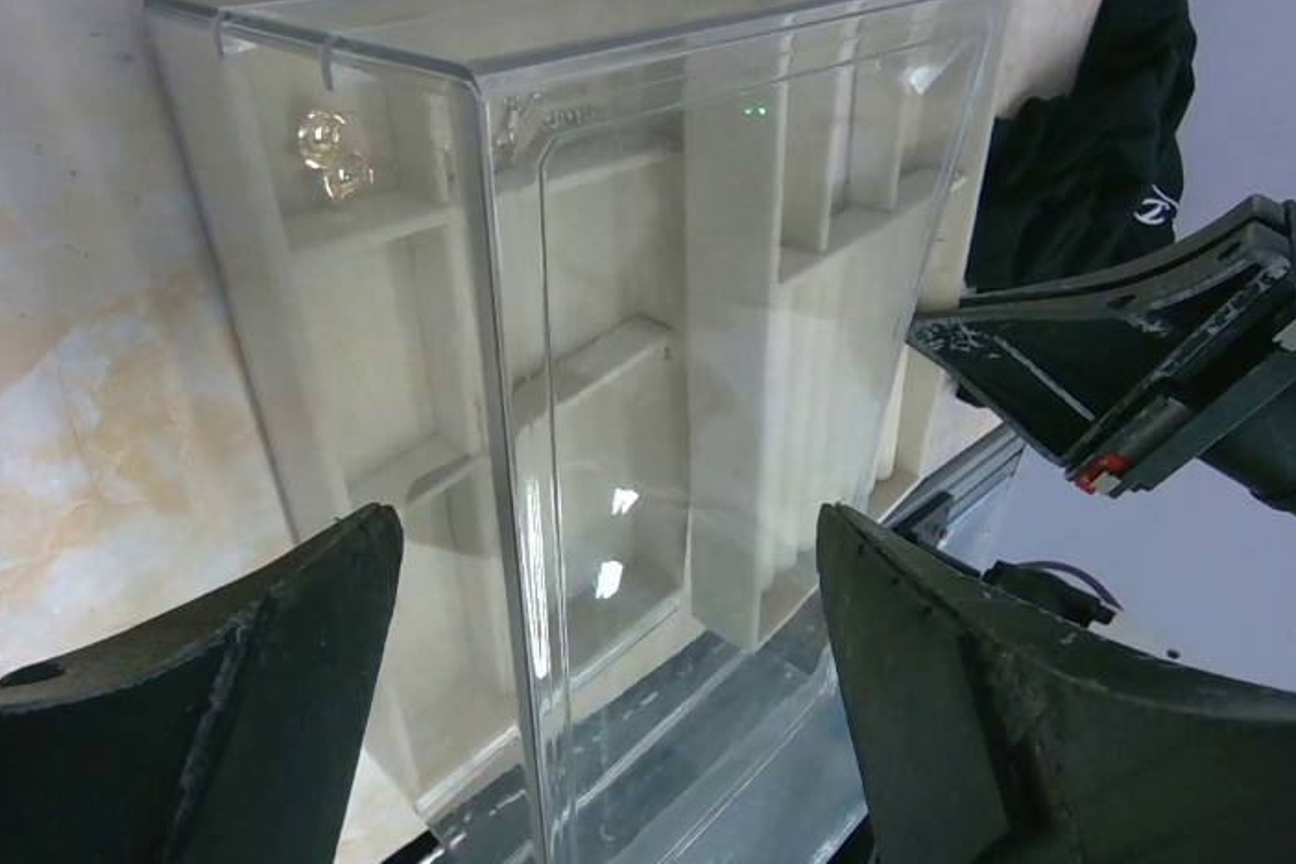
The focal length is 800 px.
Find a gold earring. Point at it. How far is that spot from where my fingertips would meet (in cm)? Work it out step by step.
Where the fingertips would meet: pixel (605, 525), depth ~ 14.9 cm
Gold earring: pixel (346, 170), depth ~ 17.4 cm
Ahead = object depth - fingertip depth = 17.4 - 14.9 = 2.5 cm
Right of the fingertips ~ -5.7 cm
Down from the fingertips ~ -7.4 cm
Distance = sqrt(ahead**2 + right**2 + down**2) = sqrt(2.5**2 + (-5.7)**2 + (-7.4)**2) = 9.7 cm
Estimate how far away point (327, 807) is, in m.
0.11
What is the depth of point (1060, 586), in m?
0.55
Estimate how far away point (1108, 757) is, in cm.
6.2
